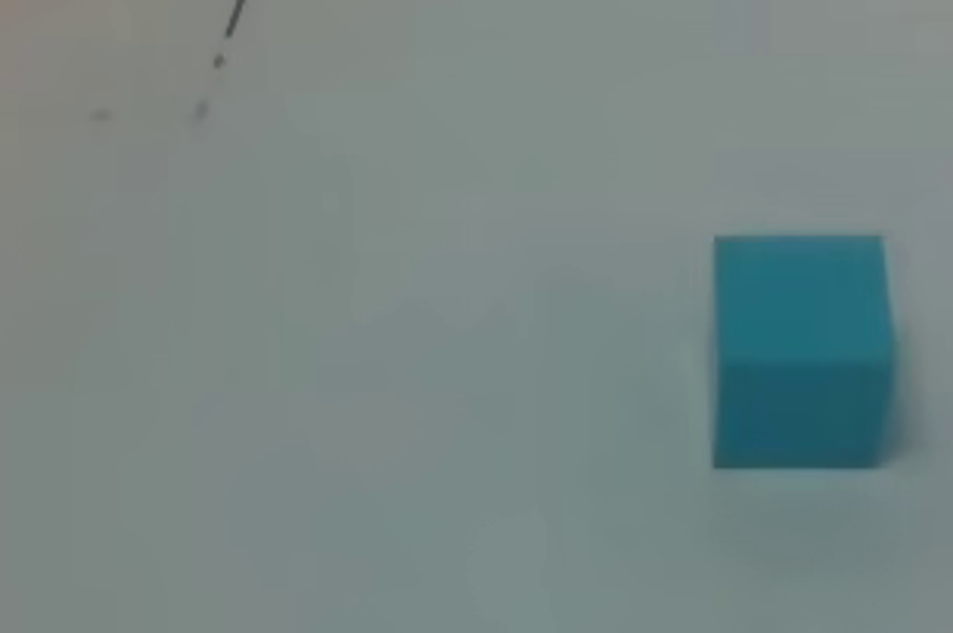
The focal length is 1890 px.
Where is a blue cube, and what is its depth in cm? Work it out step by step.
Position in the image: (802, 299)
Opposite edges: (805, 237), (805, 466)
Span in pixels = 466 - 237 = 229 px
Physical span ≈ 5.4 cm
Distance = focal length × physical span / span in pixels = 1890 × 5.4 / 229 = 44.6 cm
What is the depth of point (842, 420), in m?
0.437
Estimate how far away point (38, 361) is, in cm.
46.5
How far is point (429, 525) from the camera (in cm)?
43.5
